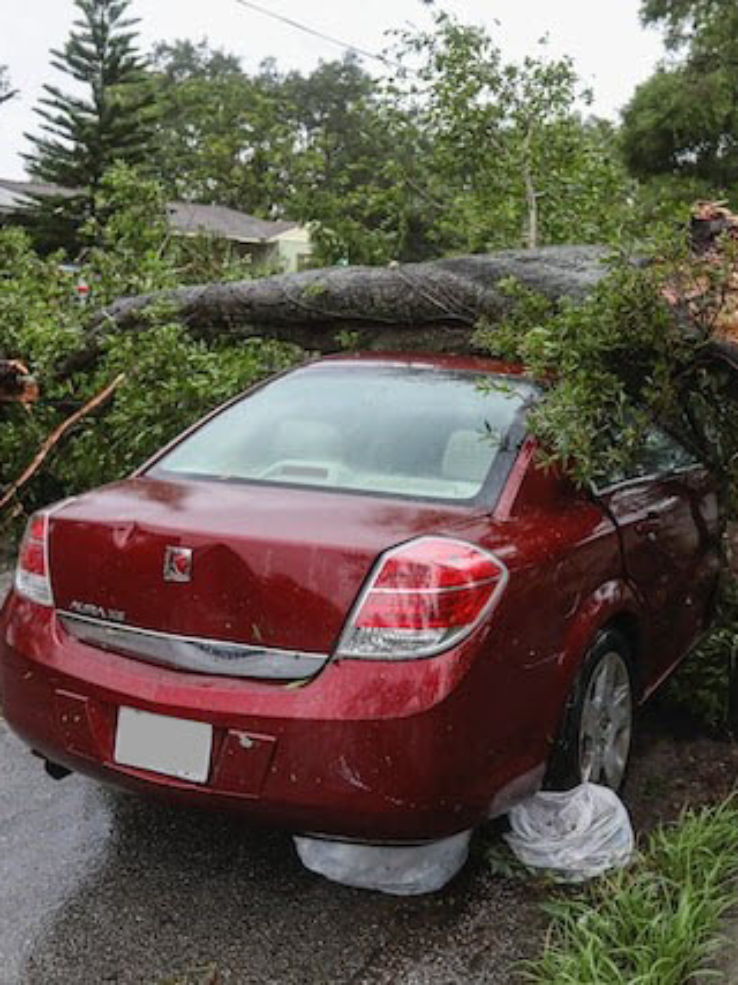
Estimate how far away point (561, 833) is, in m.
2.92
